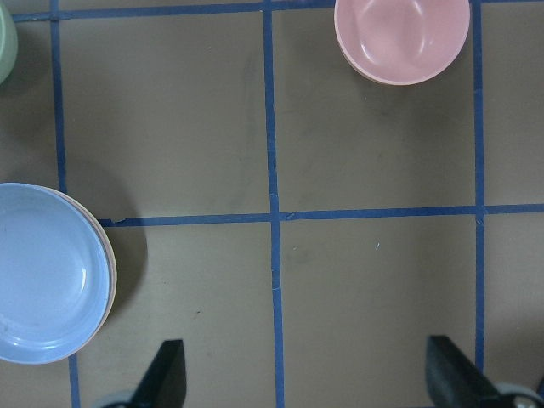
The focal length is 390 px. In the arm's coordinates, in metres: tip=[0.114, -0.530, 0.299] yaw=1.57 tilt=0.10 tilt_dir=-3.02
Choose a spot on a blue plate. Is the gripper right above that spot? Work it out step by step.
Blue plate: pixel (42, 272)
Spot straight below the gripper: (289, 255)
Gap right in the image ≈ -0.288 m
Gap up in the image ≈ -0.013 m
Image right, in the arm's axes = (cos(yaw), sin(yaw)) = (cos(1.57), sin(1.57)) = (0.001, 1.000)
Image up, in the arm's axes = (-sin(yaw), cos(yaw)) = (-1.000, 0.001)
Move = gap right × image right + gap up × image up = -0.288 × (0.001, 1.000) + (-0.013) × (-1.000, 0.001) = (0.013, -0.288) m
Goal = tip + move = (0.114, -0.530) + (0.013, -0.288) = (0.127, -0.818) m
Distance to move = √(0.013² + (-0.288)²) = 0.288 m
Lined up (within 0.02 m)? 0.288 ≥ 0.02, so no
